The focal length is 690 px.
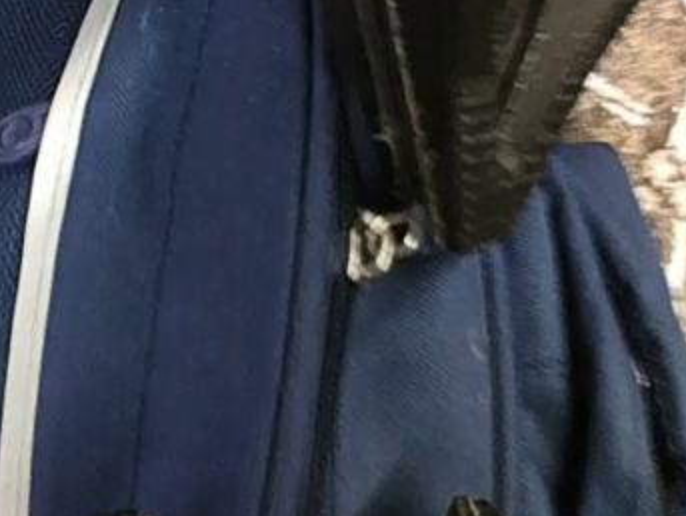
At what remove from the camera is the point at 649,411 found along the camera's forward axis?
13.2cm

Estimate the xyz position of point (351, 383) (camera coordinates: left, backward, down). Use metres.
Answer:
(-0.001, -0.117, 0.021)

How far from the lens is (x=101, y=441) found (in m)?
0.110

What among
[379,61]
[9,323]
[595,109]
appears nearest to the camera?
[379,61]

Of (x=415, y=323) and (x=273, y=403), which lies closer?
(x=273, y=403)

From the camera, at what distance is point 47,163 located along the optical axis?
0.127 metres

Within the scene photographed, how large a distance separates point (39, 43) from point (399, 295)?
0.097 m

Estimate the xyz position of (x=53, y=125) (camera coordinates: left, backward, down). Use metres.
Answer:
(0.059, -0.130, -0.026)

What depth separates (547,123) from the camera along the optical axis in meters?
0.106

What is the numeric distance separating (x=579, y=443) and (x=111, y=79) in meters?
0.120

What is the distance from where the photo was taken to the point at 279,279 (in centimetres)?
10.4

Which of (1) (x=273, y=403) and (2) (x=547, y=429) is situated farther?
(2) (x=547, y=429)

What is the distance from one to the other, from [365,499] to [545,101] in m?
0.071

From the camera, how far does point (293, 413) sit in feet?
0.320

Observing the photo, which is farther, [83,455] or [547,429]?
[547,429]

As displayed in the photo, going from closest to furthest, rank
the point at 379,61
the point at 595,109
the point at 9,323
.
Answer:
the point at 379,61
the point at 9,323
the point at 595,109

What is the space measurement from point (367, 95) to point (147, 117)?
0.048 metres

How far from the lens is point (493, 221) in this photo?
0.110m

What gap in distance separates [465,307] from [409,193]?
0.092ft

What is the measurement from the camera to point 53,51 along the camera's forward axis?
13.7cm

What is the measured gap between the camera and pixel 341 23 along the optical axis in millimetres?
97

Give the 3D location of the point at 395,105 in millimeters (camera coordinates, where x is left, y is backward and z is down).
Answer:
(-8, -100, -23)

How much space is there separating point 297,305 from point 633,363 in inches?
3.06
